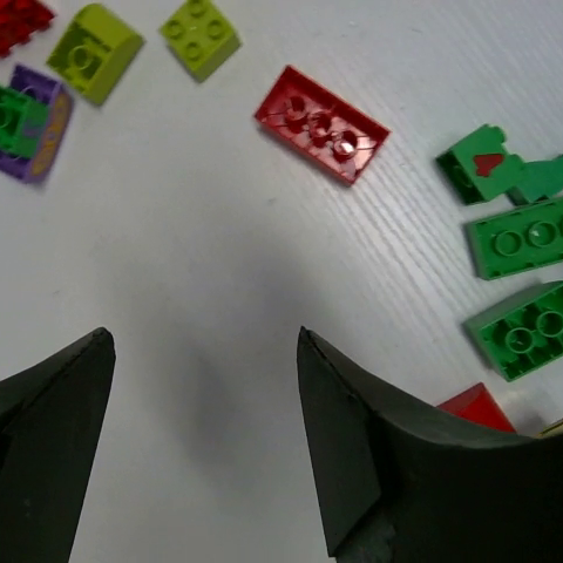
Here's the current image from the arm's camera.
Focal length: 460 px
Supposing the image were spun a quarter turn twice, would the red lego located at column 313, row 120 lie to the right or left of the yellow-green lego located at column 97, row 47? Left.
If the yellow-green lego located at column 97, row 47 drifted to the left in the image, would it gain clearance from the red lego located at column 313, row 120? Yes.
